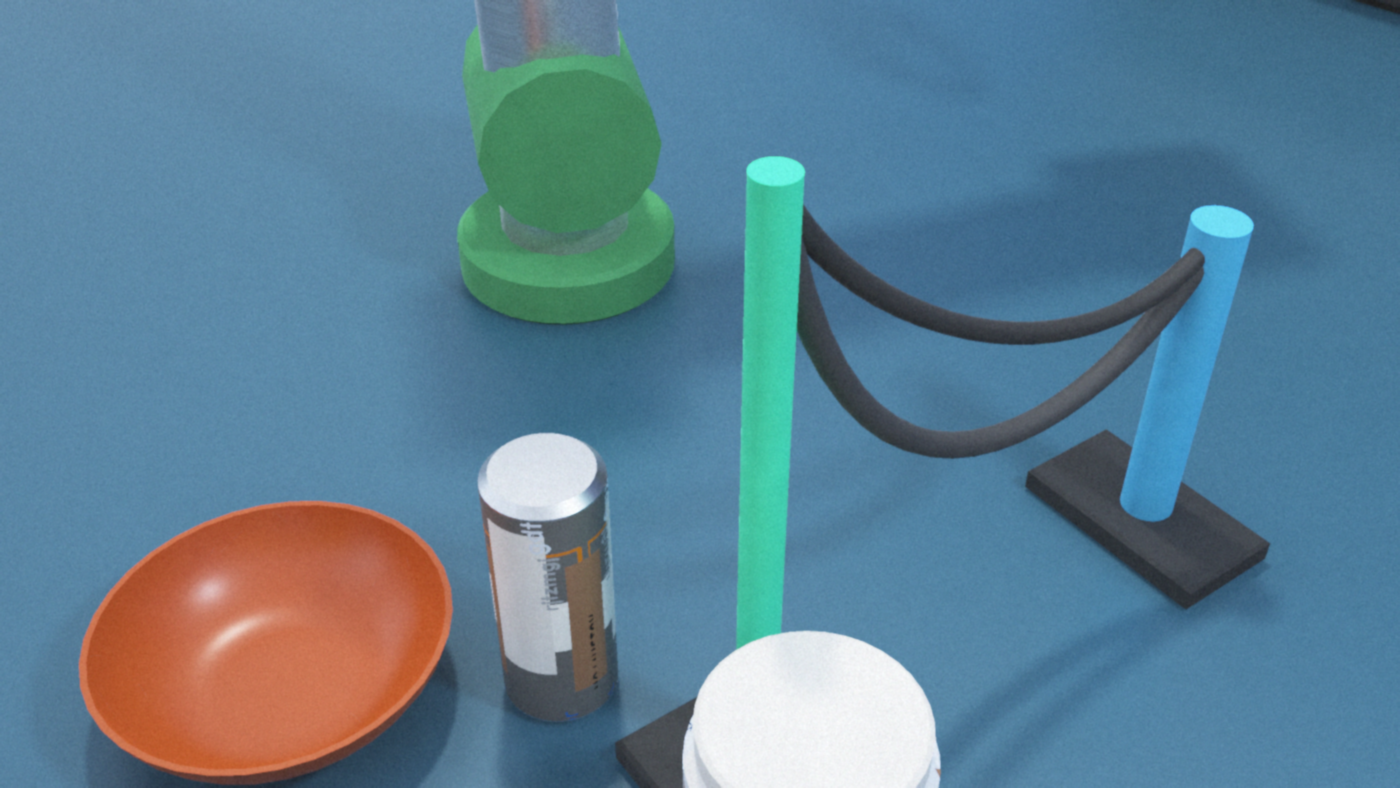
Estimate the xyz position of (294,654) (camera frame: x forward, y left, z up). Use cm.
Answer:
(67.4, 19.3, -12.4)

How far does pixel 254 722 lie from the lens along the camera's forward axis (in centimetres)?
64.3

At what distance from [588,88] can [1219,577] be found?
1.396 feet

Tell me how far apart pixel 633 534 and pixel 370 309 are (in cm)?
26.8

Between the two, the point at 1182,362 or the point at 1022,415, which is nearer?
the point at 1022,415

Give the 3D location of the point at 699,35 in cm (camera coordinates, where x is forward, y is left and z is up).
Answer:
(121.7, 0.0, 30.7)

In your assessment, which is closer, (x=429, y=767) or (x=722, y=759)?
(x=722, y=759)

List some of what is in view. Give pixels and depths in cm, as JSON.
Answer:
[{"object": "can", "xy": [551, 574], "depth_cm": 58.4}]

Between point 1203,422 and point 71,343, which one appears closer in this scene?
point 1203,422

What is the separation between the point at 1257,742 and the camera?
63.9 cm

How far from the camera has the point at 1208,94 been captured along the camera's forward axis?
1131mm

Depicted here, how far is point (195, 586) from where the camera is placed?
2.245 feet

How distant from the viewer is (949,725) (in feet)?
2.121

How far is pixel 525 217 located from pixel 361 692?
1.021ft

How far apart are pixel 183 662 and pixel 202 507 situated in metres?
0.117

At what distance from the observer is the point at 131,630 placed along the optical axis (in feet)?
2.151

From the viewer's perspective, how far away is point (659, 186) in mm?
1020

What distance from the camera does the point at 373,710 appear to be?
644 mm
